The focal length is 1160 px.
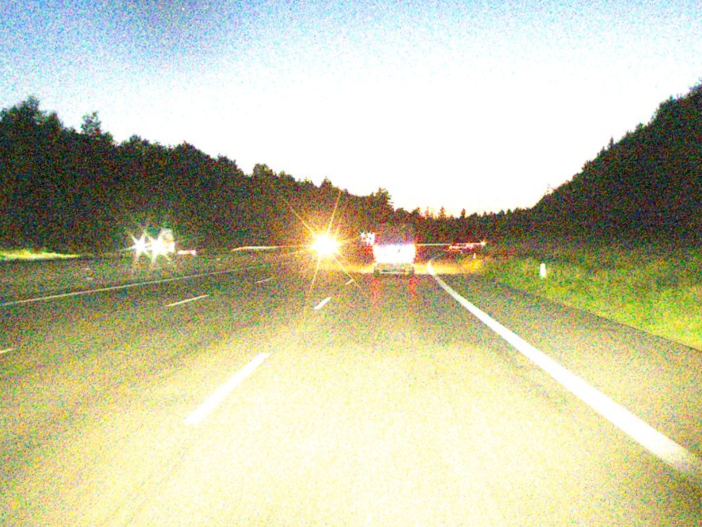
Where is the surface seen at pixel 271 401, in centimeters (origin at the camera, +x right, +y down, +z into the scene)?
(-79, 132, 1175)

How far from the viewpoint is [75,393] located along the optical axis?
12.2 meters

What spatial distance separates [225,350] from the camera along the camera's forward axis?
17.5 m

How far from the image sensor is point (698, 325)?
1990cm

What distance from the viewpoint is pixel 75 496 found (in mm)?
7337

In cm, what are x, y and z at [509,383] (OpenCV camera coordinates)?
(185, 134, 1356)

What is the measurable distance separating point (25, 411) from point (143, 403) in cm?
116

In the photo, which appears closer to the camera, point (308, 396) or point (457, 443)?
point (457, 443)

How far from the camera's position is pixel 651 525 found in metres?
6.54

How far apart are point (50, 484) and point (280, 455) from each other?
5.97ft

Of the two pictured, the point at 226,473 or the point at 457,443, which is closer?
the point at 226,473

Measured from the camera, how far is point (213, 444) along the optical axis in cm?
921

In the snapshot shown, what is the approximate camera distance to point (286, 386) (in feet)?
42.6

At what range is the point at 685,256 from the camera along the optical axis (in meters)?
36.5

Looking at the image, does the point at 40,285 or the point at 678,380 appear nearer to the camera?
the point at 678,380

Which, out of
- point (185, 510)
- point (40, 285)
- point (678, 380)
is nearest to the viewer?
point (185, 510)

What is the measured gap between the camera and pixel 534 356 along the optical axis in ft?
55.3

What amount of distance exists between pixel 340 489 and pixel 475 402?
4.52m

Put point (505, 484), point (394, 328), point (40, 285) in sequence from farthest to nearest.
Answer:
point (40, 285)
point (394, 328)
point (505, 484)

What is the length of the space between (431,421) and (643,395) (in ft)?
10.7

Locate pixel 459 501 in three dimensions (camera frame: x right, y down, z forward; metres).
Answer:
(0.68, 1.41, 7.26)

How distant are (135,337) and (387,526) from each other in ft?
44.2

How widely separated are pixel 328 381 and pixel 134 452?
4.98 m
